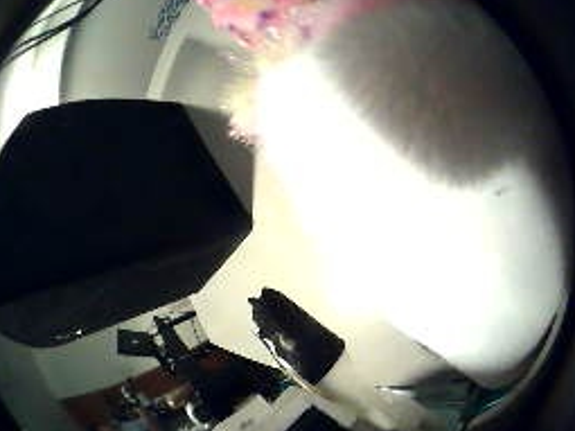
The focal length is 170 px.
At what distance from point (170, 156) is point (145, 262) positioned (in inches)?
4.49

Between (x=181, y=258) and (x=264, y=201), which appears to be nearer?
(x=181, y=258)

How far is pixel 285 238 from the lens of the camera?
0.468ft

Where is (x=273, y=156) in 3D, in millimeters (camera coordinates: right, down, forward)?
(-10, -49, 138)

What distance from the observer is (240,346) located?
0.751 feet

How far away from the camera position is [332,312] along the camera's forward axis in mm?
123

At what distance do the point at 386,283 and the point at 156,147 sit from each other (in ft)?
0.768

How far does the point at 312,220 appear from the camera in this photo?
12.5 centimetres

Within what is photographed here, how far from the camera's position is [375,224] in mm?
100

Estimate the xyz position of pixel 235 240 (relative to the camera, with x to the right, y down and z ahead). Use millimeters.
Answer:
(-49, 23, 155)

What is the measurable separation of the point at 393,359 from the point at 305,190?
15.0 centimetres

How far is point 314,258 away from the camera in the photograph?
12.9 centimetres

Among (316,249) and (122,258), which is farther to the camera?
(316,249)

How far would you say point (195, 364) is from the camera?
55.7cm

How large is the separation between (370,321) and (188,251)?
5.71 inches

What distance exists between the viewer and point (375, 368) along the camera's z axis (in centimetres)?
10.1

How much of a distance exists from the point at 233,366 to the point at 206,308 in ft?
1.880

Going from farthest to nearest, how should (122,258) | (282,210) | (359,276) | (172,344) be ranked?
(172,344), (282,210), (359,276), (122,258)

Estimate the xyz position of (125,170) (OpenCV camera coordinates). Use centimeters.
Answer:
(-13.5, -4.3, 10.3)

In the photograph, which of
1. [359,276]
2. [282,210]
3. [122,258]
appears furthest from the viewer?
[282,210]

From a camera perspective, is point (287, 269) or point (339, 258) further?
point (287, 269)

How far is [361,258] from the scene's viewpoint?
0.350ft

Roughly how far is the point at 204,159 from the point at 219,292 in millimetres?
195
